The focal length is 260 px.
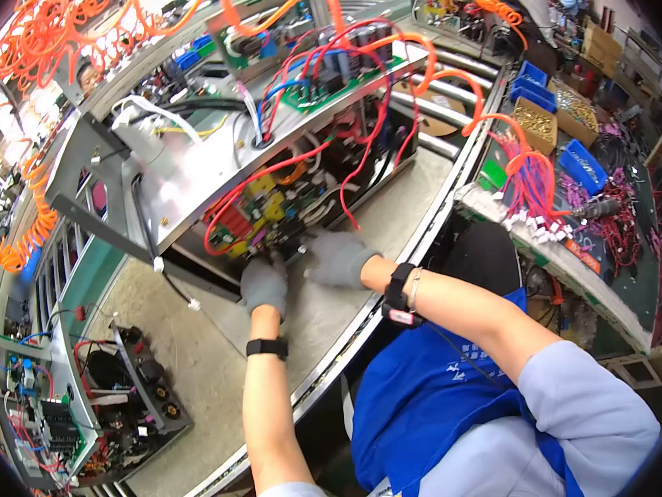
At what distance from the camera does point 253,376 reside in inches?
12.00

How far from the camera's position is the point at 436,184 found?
1.677ft

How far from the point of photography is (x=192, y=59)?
1.07 metres

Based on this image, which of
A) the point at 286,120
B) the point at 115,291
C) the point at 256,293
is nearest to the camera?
the point at 286,120

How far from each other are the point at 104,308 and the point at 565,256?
1.23 meters

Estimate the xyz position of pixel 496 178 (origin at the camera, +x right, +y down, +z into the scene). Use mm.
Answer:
(360, -148, 454)

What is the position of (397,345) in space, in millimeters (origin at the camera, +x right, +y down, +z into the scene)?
(141, 207, 503)

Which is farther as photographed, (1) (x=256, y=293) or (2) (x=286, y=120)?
(1) (x=256, y=293)

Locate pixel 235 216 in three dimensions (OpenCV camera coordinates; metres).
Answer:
(-0.126, -0.041, 0.319)

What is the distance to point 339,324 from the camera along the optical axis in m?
0.44

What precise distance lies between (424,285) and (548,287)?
2.308ft

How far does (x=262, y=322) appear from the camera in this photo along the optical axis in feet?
1.14

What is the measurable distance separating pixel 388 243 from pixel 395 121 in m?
0.27

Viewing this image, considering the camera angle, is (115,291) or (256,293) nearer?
(256,293)

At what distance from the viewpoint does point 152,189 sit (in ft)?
0.95

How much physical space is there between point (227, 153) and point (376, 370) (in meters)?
0.47

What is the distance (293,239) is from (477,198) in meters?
0.38

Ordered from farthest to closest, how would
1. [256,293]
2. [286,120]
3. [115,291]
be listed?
[115,291], [256,293], [286,120]

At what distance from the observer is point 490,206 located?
0.44 meters

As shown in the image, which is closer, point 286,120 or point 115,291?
point 286,120

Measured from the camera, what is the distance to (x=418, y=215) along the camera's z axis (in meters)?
0.49

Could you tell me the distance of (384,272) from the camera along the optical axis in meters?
0.35

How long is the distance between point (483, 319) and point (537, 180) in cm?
41.5
